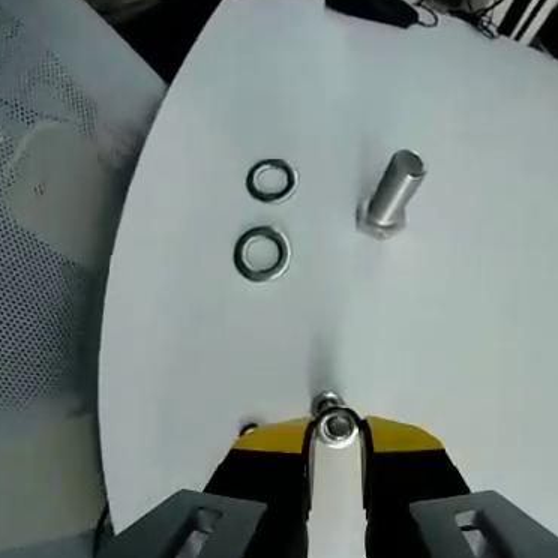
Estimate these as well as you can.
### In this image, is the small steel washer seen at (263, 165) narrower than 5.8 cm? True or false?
true

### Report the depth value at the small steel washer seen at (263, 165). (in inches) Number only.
8.4

